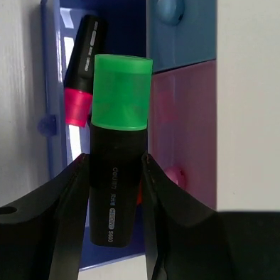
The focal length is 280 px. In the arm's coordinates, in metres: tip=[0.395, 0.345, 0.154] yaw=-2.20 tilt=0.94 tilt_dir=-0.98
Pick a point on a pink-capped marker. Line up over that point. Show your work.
Pink-capped marker: at (81, 72)
Spot straight below the gripper: (115, 161)
Offset right in the image ≈ 0.012 m (measured parallel to the ground, though from here the point appears left of the landing spot)
Offset up in the image ≈ 0.065 m
Image right, in the arm's axes = (cos(yaw), sin(yaw)) = (cos(-2.20), sin(-2.20)) = (-0.589, -0.808)
Image up, in the arm's axes = (-sin(yaw), cos(yaw)) = (0.808, -0.589)
Move = offset right · image right + offset up · image up = 0.012 · (-0.589, -0.808) + 0.065 · (0.808, -0.589) = (0.045, -0.048) m
Target = tip + move = (0.395, 0.345) + (0.045, -0.048) = (0.440, 0.297) m
Distance to move = √(0.045² + (-0.048)²) = 0.066 m
Lined up to begin with (within 0.02 m)? 0.066 ≥ 0.02, so no
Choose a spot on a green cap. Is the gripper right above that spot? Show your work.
Green cap: at (121, 93)
Spot straight below the gripper: (115, 161)
Offset right in the image ≈ -0.007 m (measured parallel to the ground, though from here the point appears right of the landing spot)
Offset up in the image ≈ 0.033 m
Image right, in the arm's axes = (cos(yaw), sin(yaw)) = (cos(-2.20), sin(-2.20)) = (-0.589, -0.808)
Image up, in the arm's axes = (-sin(yaw), cos(yaw)) = (0.808, -0.589)
Move = offset right · image right + offset up · image up = -0.007 · (-0.589, -0.808) + 0.033 · (0.808, -0.589) = (0.031, -0.014) m
Target = tip + move = (0.395, 0.345) + (0.031, -0.014) = (0.426, 0.331) m
Distance to move = √(0.031² + (-0.014)²) = 0.034 m
Lined up (within 0.02 m)? 0.034 ≥ 0.02, so no
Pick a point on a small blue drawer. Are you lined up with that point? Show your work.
Small blue drawer: at (180, 19)
Spot straight below the gripper: (115, 161)
Offset right in the image ≈ 0.047 m
Offset up in the image ≈ 0.086 m
Image right, in the arm's axes = (cos(yaw), sin(yaw)) = (cos(-2.20), sin(-2.20)) = (-0.589, -0.808)
Image up, in the arm's axes = (-sin(yaw), cos(yaw)) = (0.808, -0.589)
Move = offset right · image right + offset up · image up = 0.047 · (-0.589, -0.808) + 0.086 · (0.808, -0.589) = (0.042, -0.089) m
Target = tip + move = (0.395, 0.345) + (0.042, -0.089) = (0.437, 0.256) m
Distance to move = √(0.042² + (-0.089)²) = 0.098 m
Lined up (within 0.02 m)? 0.098 ≥ 0.02, so no
